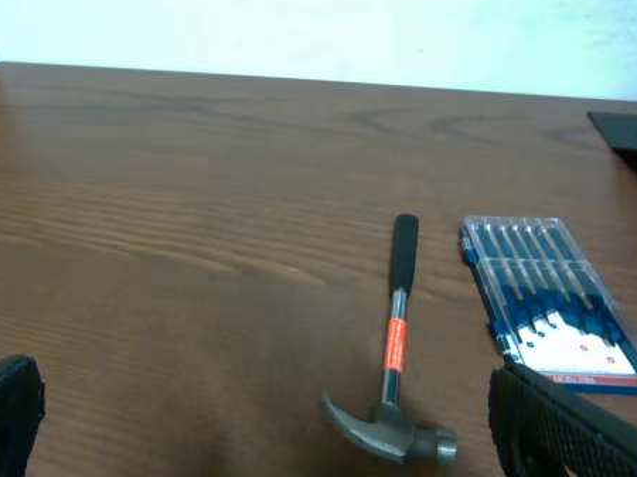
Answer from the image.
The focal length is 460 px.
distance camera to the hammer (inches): 8.3
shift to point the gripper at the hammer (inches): right 2.2, down 4.3
